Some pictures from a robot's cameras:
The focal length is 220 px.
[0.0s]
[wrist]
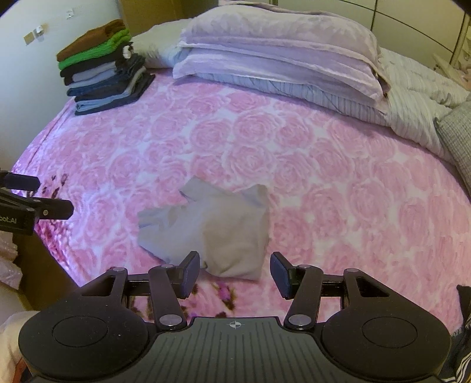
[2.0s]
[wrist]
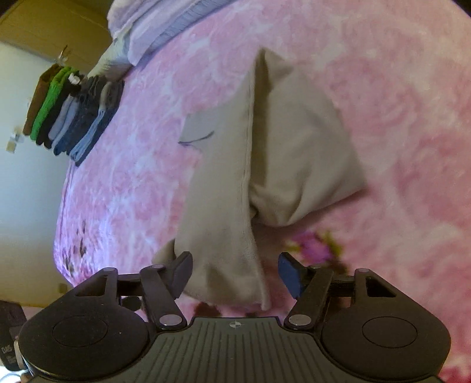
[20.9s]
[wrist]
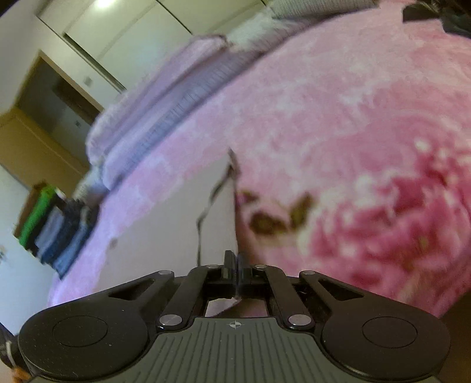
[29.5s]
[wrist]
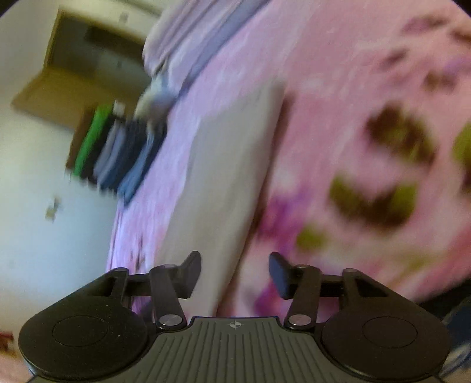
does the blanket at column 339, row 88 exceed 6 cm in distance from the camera Yes
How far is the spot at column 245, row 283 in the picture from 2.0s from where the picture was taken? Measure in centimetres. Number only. 15.1
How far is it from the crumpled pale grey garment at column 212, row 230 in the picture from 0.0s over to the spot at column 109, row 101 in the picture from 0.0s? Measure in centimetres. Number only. 68.7
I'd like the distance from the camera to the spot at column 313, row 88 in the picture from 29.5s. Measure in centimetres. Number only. 18.4
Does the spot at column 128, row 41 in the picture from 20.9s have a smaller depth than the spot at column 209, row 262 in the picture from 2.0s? No
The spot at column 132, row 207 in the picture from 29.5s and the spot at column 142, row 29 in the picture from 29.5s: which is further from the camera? spot at column 142, row 29 in the picture from 29.5s
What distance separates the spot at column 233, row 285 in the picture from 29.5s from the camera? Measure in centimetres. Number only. 18.4
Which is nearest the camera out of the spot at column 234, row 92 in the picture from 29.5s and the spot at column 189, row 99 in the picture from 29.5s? spot at column 234, row 92 in the picture from 29.5s
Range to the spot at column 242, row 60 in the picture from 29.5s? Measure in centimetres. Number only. 38.6
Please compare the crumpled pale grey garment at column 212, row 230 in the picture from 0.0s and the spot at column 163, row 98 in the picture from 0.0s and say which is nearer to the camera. crumpled pale grey garment at column 212, row 230 in the picture from 0.0s
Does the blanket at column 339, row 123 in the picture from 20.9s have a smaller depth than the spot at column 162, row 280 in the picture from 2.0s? No
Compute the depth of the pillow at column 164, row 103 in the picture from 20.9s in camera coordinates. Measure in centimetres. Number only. 67.6
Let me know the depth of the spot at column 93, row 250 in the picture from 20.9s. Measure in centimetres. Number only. 58.0
